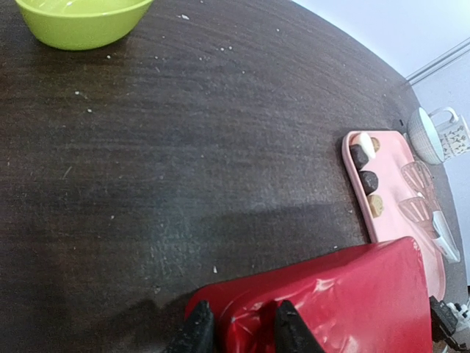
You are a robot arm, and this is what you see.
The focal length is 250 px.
Prompt: Moving the green bowl seen at x=69, y=25 away from the photo's centre by pulling: which side is the puller on, left or right?
a. left
b. right
Response: a

Prompt: Pushed sideways the long way to the frame's border, which border does the pink tray seen at x=391, y=226 hit, right or left?
a. left
b. right
Response: a

